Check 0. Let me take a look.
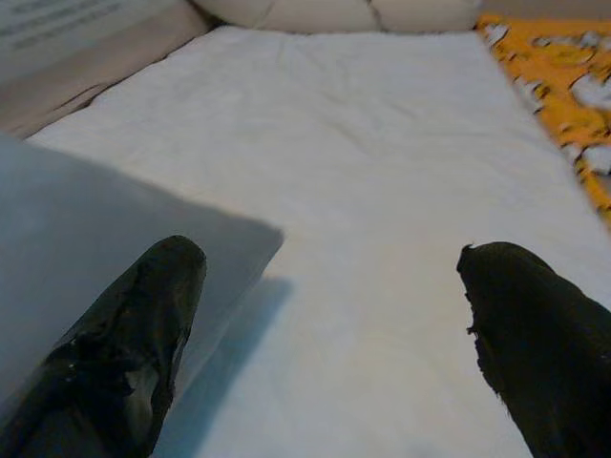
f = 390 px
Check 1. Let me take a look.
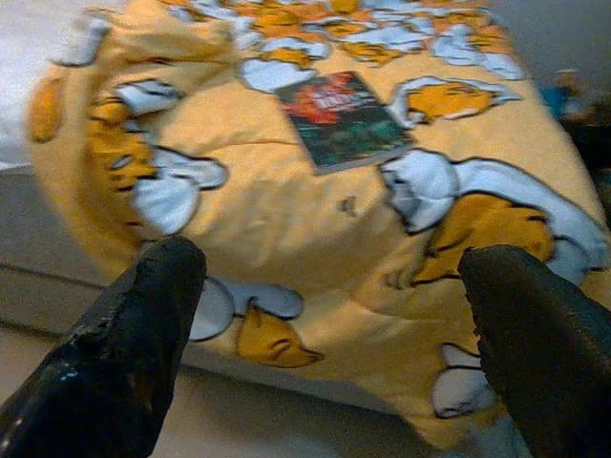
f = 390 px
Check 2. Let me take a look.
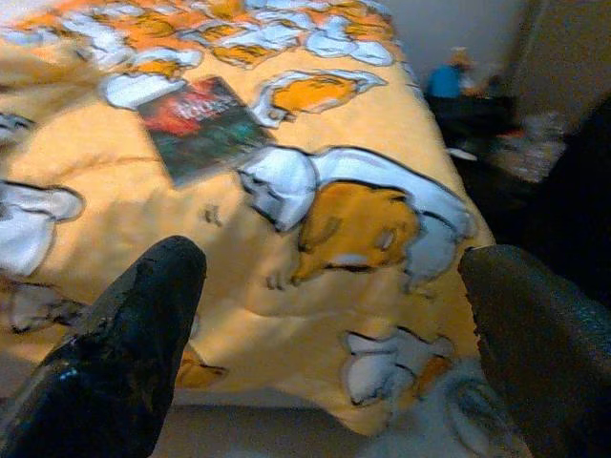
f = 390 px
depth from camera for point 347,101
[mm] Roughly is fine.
547

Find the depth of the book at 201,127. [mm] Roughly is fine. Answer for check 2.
513

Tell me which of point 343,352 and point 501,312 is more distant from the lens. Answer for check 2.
point 343,352

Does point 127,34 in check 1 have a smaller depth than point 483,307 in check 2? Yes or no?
no

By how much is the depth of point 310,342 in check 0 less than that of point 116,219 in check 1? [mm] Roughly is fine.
231

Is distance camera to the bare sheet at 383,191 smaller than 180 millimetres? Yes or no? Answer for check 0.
no

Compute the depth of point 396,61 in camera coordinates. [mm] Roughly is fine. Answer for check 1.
690

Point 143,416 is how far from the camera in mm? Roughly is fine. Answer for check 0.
65

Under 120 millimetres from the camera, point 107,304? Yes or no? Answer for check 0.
yes

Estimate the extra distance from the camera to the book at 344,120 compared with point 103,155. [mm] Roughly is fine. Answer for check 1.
75

